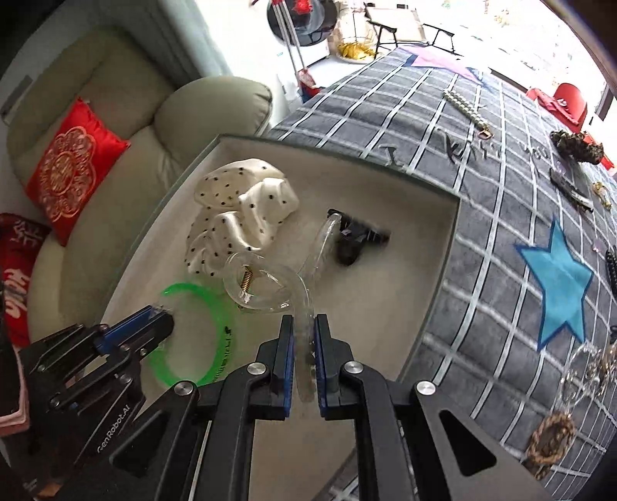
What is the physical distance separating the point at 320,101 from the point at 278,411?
29.0cm

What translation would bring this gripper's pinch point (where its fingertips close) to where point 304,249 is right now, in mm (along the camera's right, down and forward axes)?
(0, -46, 31)

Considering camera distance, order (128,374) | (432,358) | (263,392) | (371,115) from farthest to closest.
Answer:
1. (371,115)
2. (432,358)
3. (128,374)
4. (263,392)

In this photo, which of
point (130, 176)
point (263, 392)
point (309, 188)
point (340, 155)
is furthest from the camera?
point (130, 176)

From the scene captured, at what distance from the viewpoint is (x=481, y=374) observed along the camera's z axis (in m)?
0.11

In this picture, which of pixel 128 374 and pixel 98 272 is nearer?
pixel 128 374

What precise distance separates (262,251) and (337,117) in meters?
0.17

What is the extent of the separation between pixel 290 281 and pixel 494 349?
0.14 metres

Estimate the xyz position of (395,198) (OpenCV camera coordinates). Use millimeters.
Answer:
(62, -43, 145)

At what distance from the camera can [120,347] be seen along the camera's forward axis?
10.8 cm

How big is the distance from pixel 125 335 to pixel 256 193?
127 mm

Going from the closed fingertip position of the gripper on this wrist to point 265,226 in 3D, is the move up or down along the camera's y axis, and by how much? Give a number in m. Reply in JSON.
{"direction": "up", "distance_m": 0.061}

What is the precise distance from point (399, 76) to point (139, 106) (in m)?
0.84

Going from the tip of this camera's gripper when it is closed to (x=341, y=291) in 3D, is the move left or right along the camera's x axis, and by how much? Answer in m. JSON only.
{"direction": "right", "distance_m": 0.024}

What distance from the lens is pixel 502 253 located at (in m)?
0.13

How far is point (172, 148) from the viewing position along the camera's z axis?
386mm

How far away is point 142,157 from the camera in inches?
16.69

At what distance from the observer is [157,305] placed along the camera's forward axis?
16.6 centimetres

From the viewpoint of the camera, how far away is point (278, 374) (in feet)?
0.25

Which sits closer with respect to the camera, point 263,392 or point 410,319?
point 263,392

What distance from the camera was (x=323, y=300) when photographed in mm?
146

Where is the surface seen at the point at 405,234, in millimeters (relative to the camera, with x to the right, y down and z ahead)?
(70, -19, 147)

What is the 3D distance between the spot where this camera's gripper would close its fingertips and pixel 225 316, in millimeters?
57

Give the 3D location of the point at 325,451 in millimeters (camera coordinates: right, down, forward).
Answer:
(14, 114, 110)

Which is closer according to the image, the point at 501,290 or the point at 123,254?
the point at 501,290

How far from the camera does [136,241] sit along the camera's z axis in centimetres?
16.5

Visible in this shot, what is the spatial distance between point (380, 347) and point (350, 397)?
0.221 ft
